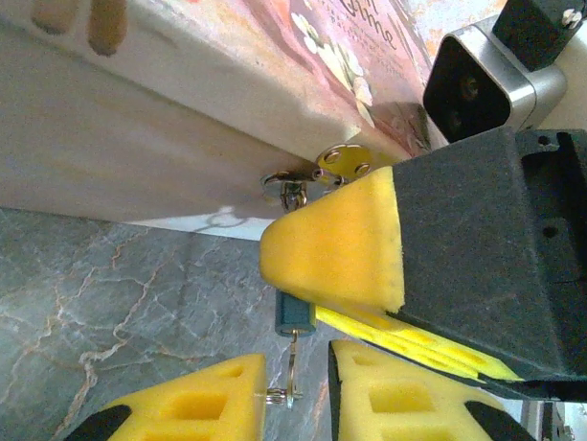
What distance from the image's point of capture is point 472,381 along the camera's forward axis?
102mm

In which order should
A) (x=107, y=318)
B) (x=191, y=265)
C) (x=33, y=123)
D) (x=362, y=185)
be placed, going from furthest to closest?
(x=191, y=265) > (x=107, y=318) > (x=362, y=185) > (x=33, y=123)

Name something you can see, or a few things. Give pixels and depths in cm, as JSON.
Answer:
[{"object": "padlock", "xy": [290, 313], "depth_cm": 9.9}, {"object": "box", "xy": [183, 115], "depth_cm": 8.3}]

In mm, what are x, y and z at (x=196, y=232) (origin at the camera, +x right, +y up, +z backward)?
(-40, -5, -155)

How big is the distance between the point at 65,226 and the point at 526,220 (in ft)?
0.421

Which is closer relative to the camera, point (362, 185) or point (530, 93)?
point (362, 185)

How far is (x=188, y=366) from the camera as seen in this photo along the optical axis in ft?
0.433

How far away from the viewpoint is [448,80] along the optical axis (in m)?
0.147

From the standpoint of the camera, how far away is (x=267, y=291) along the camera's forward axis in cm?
17.5

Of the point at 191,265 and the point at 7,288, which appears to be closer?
the point at 7,288

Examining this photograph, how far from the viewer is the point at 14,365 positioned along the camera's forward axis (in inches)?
3.79

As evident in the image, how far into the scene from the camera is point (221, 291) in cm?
15.5

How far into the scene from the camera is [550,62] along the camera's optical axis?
4.90 inches

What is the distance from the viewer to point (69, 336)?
0.354ft

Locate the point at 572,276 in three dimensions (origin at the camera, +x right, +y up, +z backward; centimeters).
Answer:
(6.4, -1.3, -8.5)

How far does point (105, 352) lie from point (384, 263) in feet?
0.289

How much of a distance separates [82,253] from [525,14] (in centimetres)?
16.1

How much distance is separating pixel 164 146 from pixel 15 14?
1.60 inches
